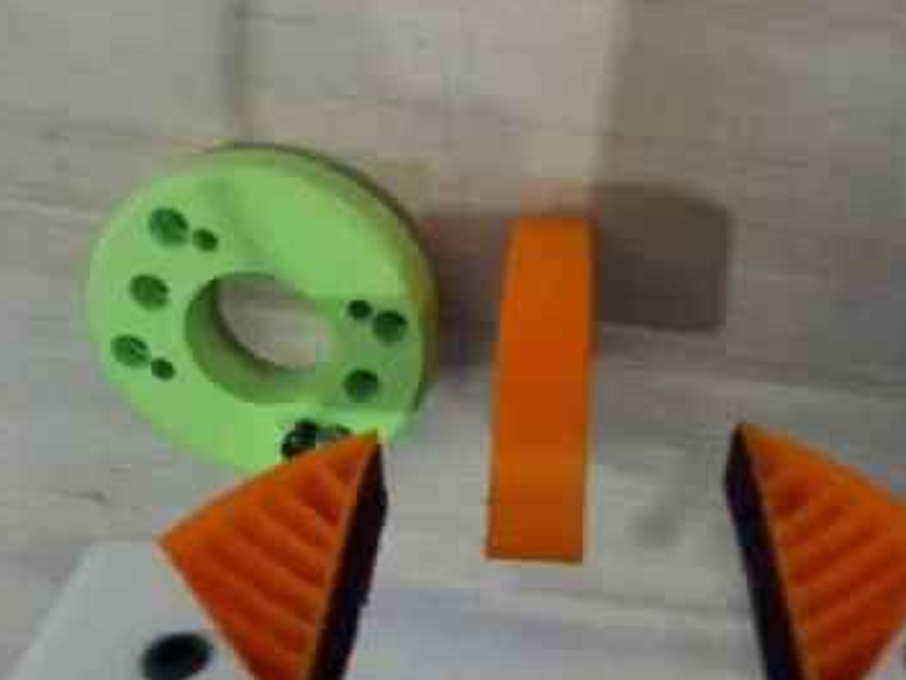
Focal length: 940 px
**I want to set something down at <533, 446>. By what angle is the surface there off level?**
54 degrees

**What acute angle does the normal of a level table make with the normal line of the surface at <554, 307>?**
75 degrees

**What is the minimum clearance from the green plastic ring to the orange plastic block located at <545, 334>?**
2.2 centimetres

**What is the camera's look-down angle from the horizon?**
62 degrees

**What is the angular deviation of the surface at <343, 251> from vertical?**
89 degrees

